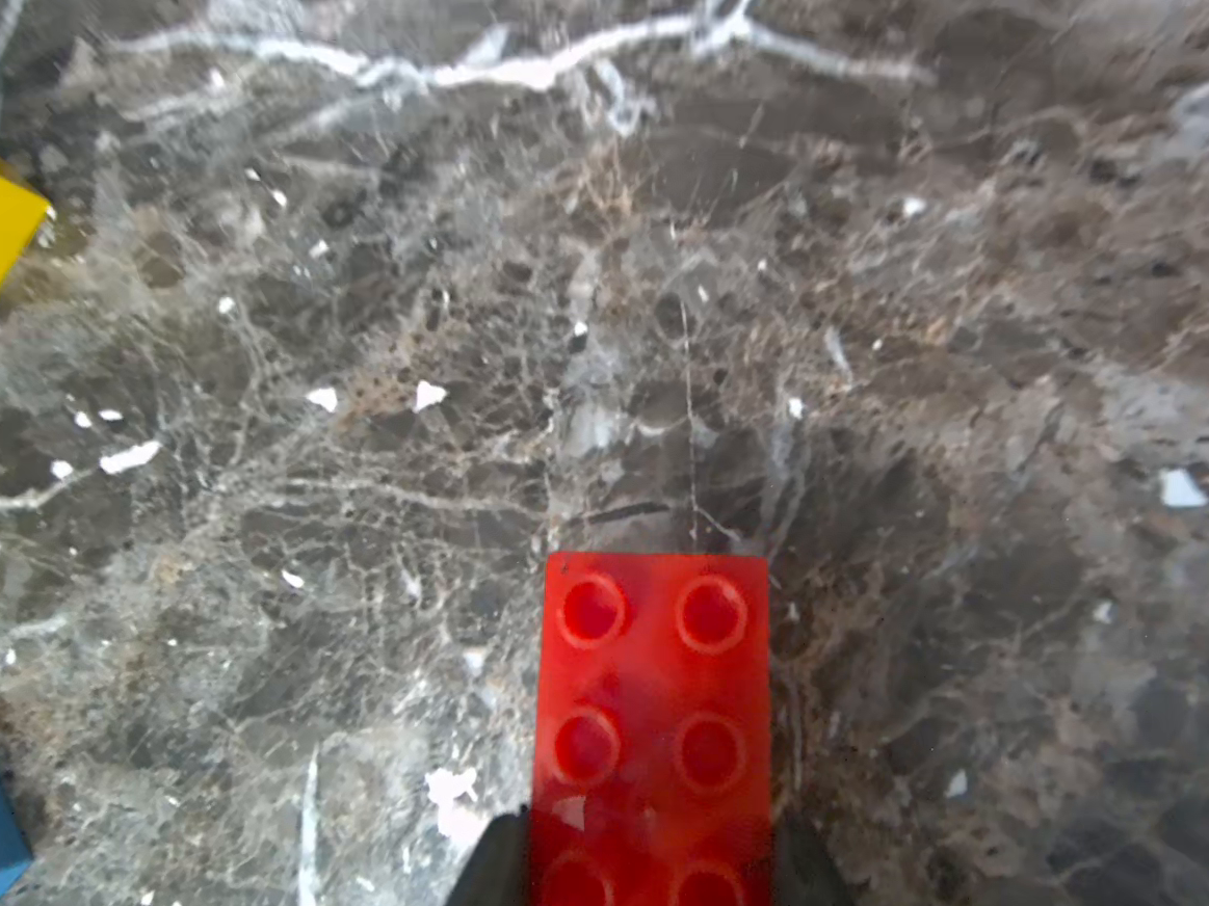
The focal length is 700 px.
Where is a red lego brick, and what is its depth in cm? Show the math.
Pixel: (648, 848)
Opposite edges: (532, 799), (769, 800)
Apparent size = sqrt((769 - 532)**2 + (800 - 799)**2) = 237 px
True size ~ 3.0 cm
Distance = focal length * true size / apparent size = 700 * 3.0 / 237 = 8.9 cm
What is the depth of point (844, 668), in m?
0.13
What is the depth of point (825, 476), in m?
0.14
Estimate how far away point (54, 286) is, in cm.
19.9
